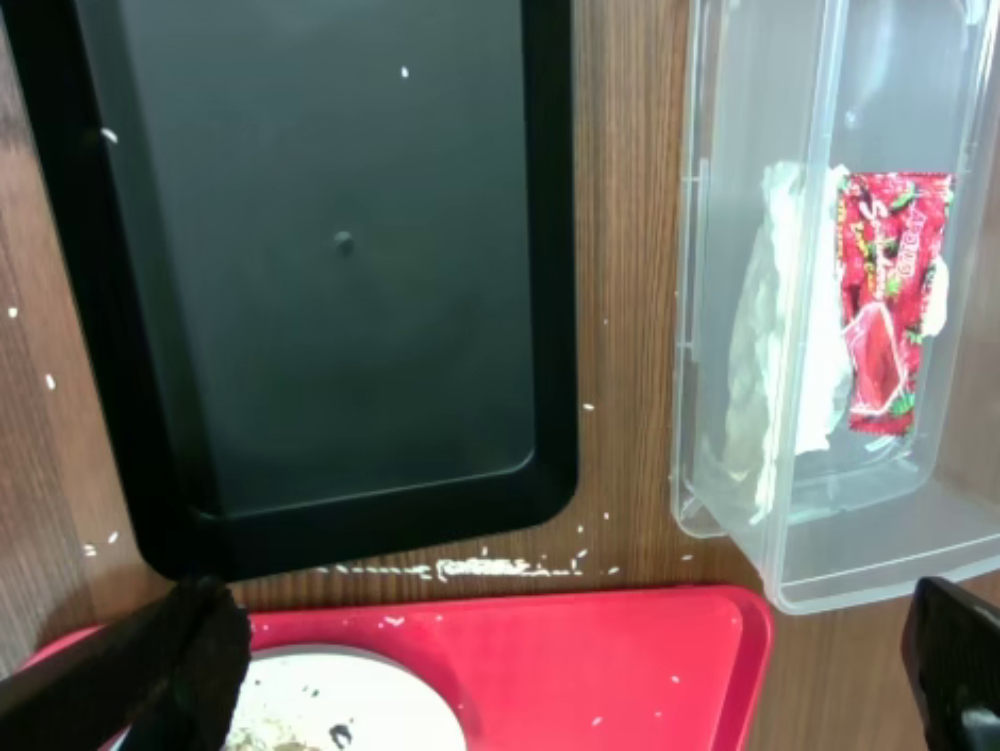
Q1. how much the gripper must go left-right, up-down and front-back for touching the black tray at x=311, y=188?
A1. left by 11.0 centimetres, up by 1.4 centimetres and forward by 22.0 centimetres

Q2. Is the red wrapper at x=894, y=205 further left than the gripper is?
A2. nope

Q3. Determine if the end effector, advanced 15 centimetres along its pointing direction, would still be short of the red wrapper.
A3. yep

